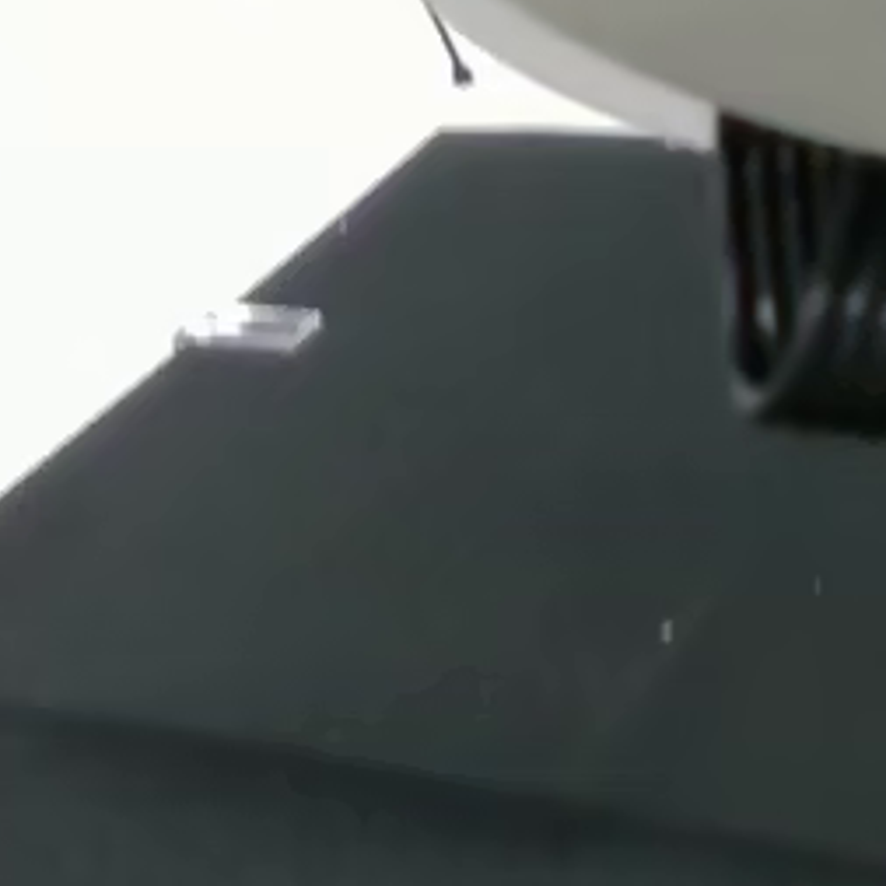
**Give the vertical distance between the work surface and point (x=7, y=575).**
0 millimeters

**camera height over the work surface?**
291 millimeters

